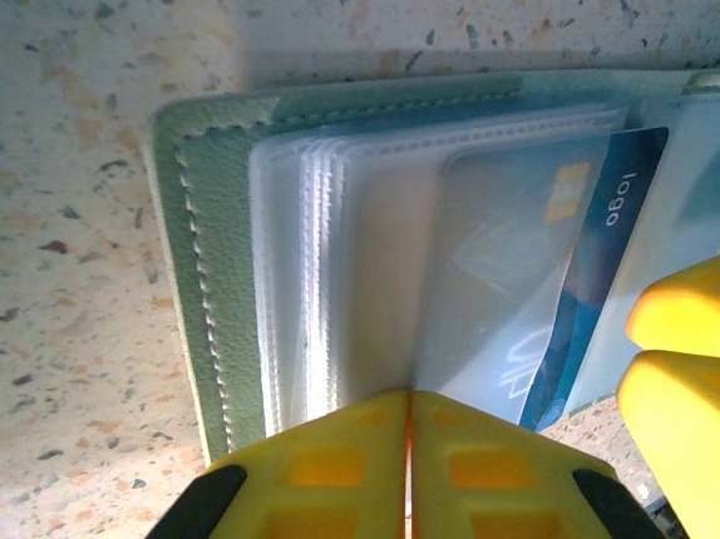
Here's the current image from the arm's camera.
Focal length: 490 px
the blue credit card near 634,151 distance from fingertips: 2.7 inches
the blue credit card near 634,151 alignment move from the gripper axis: right by 1.7 inches; up by 1.8 inches
